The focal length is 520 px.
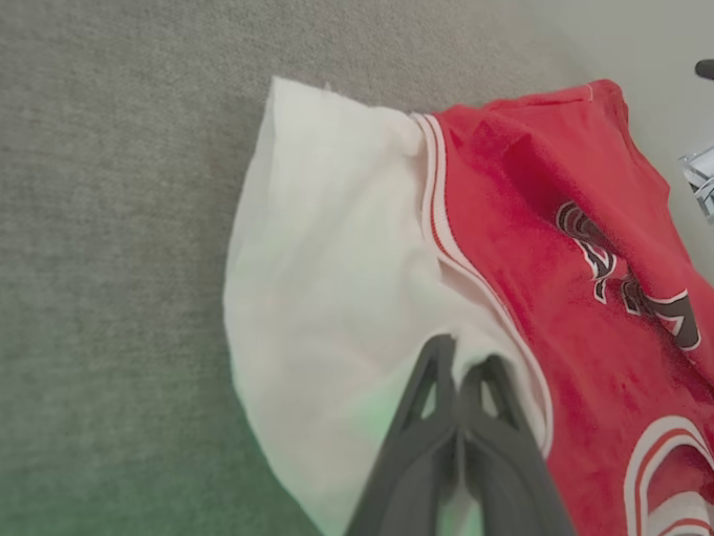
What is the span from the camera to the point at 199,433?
0.115 m

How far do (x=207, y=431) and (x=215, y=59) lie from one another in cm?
10.0

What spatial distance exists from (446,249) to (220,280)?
2.86 inches

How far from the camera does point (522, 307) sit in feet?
0.615

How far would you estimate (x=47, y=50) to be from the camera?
127 millimetres

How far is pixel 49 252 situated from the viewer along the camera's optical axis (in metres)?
0.111

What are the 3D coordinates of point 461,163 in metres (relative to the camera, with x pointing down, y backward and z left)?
(-0.042, -0.201, -0.041)

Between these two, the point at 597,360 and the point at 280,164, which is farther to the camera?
the point at 597,360

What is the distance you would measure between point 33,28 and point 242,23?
5.7cm

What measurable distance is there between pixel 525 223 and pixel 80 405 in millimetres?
170

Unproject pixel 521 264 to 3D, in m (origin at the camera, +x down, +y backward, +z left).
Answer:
(-0.001, -0.201, -0.066)

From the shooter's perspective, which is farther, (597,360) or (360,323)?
(597,360)

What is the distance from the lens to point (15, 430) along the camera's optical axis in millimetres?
99

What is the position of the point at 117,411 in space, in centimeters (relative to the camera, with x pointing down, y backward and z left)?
(2.7, -10.8, 4.5)

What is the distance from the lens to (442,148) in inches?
7.53

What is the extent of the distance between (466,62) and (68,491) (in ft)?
0.758

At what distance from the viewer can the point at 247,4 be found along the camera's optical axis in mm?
170

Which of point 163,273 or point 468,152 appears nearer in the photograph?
point 163,273

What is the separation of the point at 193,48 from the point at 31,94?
0.044 metres

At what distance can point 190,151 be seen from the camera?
0.136 meters

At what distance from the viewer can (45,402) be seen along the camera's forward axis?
0.336 feet
